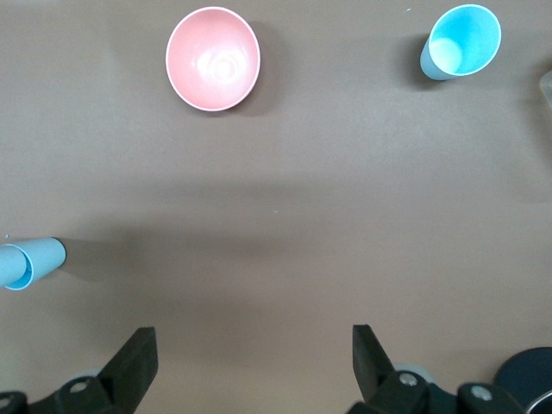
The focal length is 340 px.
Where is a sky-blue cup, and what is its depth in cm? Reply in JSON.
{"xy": [462, 43], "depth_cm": 43.1}
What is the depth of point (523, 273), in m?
0.486
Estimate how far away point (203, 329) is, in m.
0.587
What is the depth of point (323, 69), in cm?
47.6
